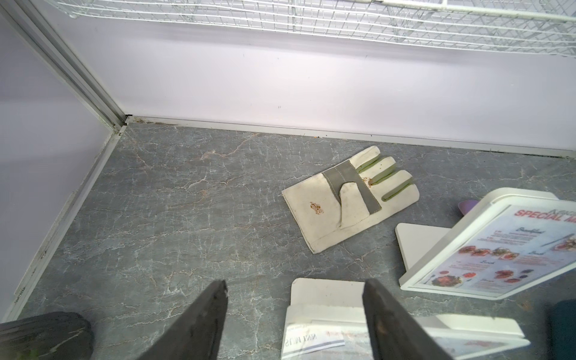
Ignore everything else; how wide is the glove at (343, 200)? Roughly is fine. about 13 cm
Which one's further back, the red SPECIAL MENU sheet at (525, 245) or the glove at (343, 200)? the glove
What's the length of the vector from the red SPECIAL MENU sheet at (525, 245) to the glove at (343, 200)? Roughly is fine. about 24 cm
